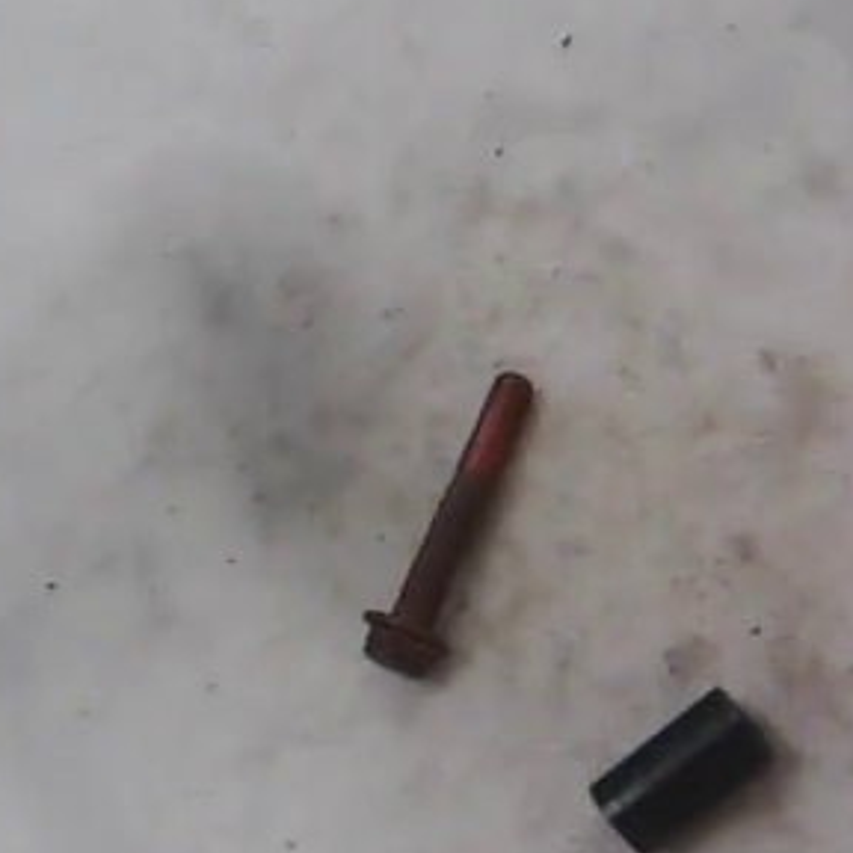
Q: If I'm looking through this camera, how far away is the sleeve in inches? Round it.
A: 11
